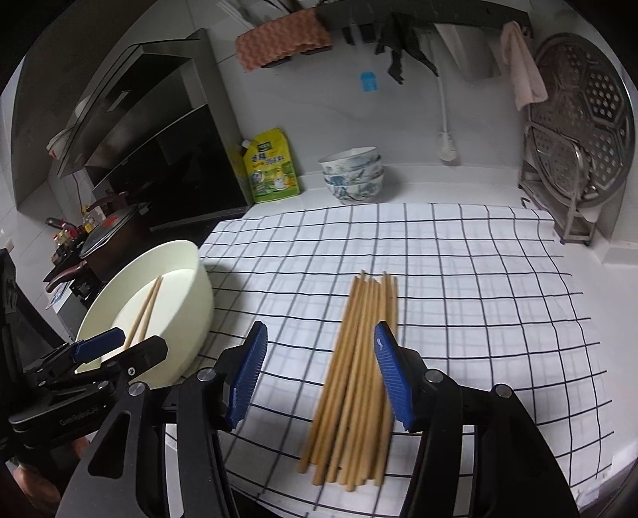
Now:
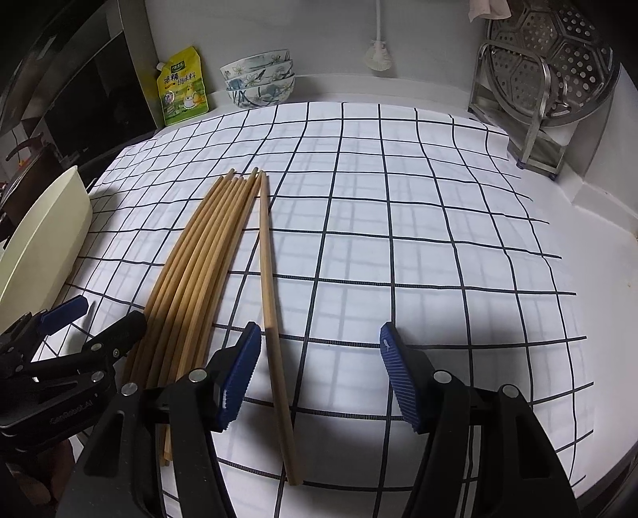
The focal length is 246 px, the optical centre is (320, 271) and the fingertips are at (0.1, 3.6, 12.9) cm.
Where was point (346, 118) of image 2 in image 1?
[437, 219]
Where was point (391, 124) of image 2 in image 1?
[470, 224]
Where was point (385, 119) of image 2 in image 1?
[466, 219]
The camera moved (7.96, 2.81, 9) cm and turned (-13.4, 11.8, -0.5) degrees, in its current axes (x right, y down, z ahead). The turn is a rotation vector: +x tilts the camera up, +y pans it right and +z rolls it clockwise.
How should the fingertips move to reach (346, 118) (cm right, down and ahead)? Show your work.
Match in image 1: (437, 219)
Lens distortion: too large to triangulate
Estimated depth ~ 26.3 cm
Right of the camera ~ 3.2 cm
Down from the camera ~ -19.3 cm
From the fingertips = (right, down, depth) - fingertips = (3.2, -19.3, 26.3) - (0.1, 3.6, 12.9) = (3.1, -22.9, 13.4) cm
If I closed now, would that point be between the fingertips? no
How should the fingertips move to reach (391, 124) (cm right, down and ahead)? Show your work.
Match in image 1: (470, 224)
Lens distortion: too large to triangulate
Estimated depth ~ 25.1 cm
Right of the camera ~ 8.7 cm
Down from the camera ~ -17.9 cm
From the fingertips = (right, down, depth) - fingertips = (8.7, -17.9, 25.1) - (0.1, 3.6, 12.9) = (8.6, -21.5, 12.2) cm
If I closed now, would that point be between the fingertips? no
